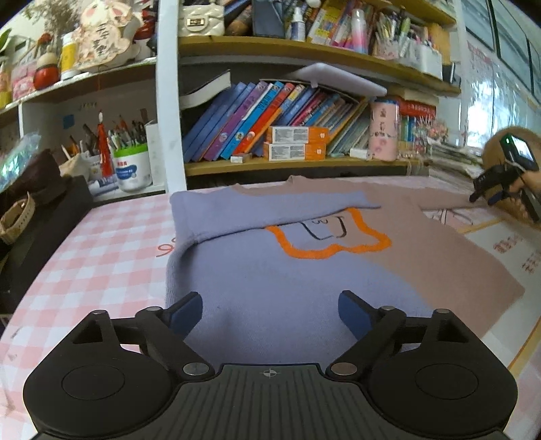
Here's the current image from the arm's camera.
Q: Estimate depth: point (130, 228).
A: Roughly 348 millimeters.
Q: please estimate depth for point (434, 151)
A: 649 millimeters.
Q: Point (326, 77) nearer to the lens than point (79, 308)? True or false?
A: false
Q: Distance from point (326, 77) to point (130, 228)?
A: About 514 millimeters apart.
Q: So how far away from us is point (351, 108) in this picture?
A: It's roughly 617 millimeters from the lens.
Q: Point (324, 106) or point (290, 350), which one's closer?
A: Pretty sure it's point (290, 350).
Q: Can you estimate how far point (434, 151) is from point (351, 108)?
A: Roughly 309 millimeters in a straight line.
